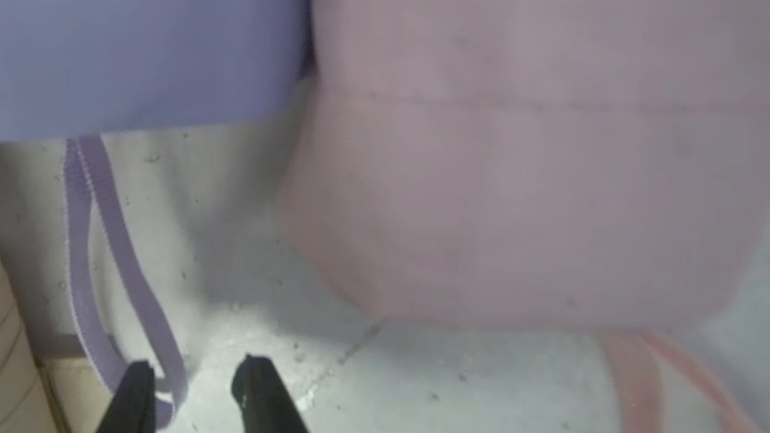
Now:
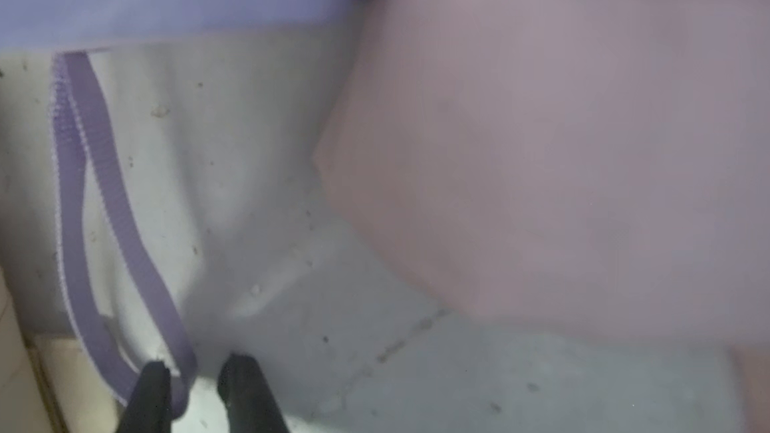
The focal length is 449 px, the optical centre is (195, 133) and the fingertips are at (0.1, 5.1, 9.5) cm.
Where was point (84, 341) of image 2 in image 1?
[92, 356]
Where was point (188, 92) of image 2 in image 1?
[175, 142]
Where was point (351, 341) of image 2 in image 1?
[316, 347]
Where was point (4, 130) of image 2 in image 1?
[14, 175]
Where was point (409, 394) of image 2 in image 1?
[365, 389]
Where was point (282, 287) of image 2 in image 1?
[257, 303]
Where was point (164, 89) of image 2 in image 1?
[155, 139]
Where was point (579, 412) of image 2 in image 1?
[498, 396]
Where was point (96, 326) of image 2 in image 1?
[102, 342]
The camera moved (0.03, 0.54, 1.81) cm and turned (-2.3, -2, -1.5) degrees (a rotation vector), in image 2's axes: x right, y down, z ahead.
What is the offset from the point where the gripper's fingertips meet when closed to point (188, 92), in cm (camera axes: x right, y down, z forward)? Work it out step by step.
Match in image 1: (175, 142)
Lens distortion: small, but non-square pixels can throw off triangulation
Depth ≈ 9.2 cm
Right of the camera = (x - centre x) · depth / focal length = (188 - 195) · 9.2 / 449 = -0.1 cm
Down from the camera = (y - centre y) · depth / focal length = (92 - 133) · 9.2 / 449 = -0.8 cm
From the fingertips = (right, down, depth) - fingertips = (-0.1, -0.8, 9.2) - (0.1, 5.1, 9.5) = (-0.2, -5.9, -0.3) cm
If I closed now, would that point be between the fingertips? no
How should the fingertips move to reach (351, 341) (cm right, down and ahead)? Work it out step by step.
Match in image 1: (316, 347)
Lens distortion: small
Corrected for the turn = (316, 347) rotated by (2.3, 2, 1.5) degrees = (325, 330)
Disparity in x = 325 - 351 = -26 px
Pixels from centre = 325 - 195 = 130 px
Depth = (focal length · move right - pixels from centre · move ahead) / disparity = (449 · 0.03 - 130 · 1.81) / (-26) = (13.47 - 235.3) / (-26) = -221.83 / (-26) = 8.5 cm
Right of the camera ≈ 3.0 cm
Down from the camera ≈ 3.7 cm
From the fingertips = (right, down, depth) - fingertips = (3.0, 3.7, 8.5) - (0.1, 5.1, 9.5) = (2.9, -1.4, -1.0) cm
If I closed now, would that point be between the fingertips? maybe
